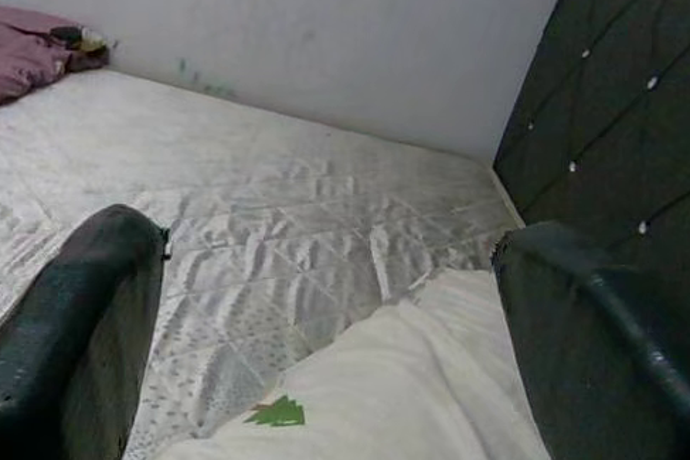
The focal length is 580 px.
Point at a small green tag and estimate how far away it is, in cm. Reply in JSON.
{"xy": [286, 414], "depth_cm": 43.3}
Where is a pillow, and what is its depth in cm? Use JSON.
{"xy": [393, 446], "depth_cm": 39.2}
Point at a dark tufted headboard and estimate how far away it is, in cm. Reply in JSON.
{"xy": [619, 147], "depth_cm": 90.2}
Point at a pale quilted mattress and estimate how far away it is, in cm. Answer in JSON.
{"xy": [305, 222], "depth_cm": 101.4}
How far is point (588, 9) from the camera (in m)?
1.14
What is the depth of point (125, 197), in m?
0.95
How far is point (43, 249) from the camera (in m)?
0.78
